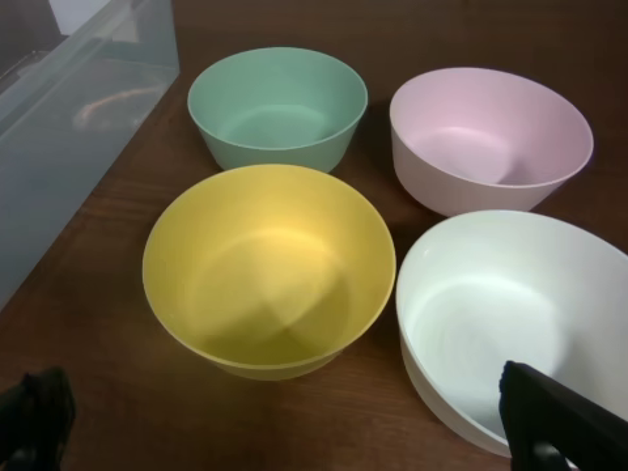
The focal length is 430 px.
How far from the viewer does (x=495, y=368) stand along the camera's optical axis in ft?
0.731

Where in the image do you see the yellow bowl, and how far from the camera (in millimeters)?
(268, 267), 254 millimeters

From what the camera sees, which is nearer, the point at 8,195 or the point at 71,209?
the point at 8,195

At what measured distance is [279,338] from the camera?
0.227m

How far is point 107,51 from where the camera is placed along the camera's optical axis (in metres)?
0.260

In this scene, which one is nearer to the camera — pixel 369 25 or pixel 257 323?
pixel 257 323

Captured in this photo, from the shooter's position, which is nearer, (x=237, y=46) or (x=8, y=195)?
(x=8, y=195)

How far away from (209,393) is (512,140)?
26.9 cm

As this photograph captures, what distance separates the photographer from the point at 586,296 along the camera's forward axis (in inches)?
8.99

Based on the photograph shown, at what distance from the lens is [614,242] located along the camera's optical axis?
27.9cm

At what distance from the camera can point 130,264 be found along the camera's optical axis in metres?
0.252

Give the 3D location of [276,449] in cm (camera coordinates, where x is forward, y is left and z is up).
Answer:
(19.4, 1.7, -9.8)

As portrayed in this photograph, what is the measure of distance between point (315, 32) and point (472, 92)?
0.659 ft

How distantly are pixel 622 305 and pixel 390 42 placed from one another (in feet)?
1.055

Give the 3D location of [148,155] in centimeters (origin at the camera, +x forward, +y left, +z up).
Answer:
(31.3, 12.7, 6.1)

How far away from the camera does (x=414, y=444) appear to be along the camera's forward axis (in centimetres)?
19.8

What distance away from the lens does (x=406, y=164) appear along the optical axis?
0.871 ft

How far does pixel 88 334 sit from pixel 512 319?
9.13 inches
